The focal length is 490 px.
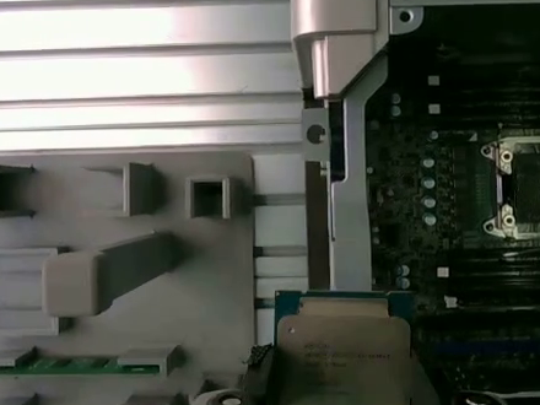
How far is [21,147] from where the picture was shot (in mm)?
400

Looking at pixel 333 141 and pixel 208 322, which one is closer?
pixel 333 141

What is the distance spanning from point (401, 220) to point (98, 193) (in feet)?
0.76

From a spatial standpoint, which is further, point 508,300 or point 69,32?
point 69,32

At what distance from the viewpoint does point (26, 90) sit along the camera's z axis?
1.308 feet

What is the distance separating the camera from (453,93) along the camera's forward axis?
34.0 centimetres

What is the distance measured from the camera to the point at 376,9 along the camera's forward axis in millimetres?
203

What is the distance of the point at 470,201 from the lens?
13.48 inches

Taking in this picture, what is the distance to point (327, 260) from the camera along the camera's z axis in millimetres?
356

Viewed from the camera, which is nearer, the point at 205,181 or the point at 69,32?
the point at 205,181

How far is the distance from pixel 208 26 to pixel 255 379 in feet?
1.03

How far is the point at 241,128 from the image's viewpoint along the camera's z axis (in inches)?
15.00

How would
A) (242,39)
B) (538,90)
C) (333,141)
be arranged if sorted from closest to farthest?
1. (333,141)
2. (538,90)
3. (242,39)

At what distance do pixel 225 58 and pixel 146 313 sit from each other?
0.676 feet

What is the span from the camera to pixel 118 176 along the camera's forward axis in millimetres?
386

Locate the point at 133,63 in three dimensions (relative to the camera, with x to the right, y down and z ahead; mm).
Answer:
(-107, -110, 388)

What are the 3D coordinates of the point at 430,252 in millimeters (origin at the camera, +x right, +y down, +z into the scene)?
(116, 36, 347)

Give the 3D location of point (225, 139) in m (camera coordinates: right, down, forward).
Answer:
(-0.034, -0.050, 0.382)

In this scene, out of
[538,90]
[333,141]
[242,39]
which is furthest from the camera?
[242,39]

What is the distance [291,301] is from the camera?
0.523 feet

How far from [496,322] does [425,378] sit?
248 millimetres

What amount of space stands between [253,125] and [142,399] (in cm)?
22.2

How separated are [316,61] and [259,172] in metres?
0.17
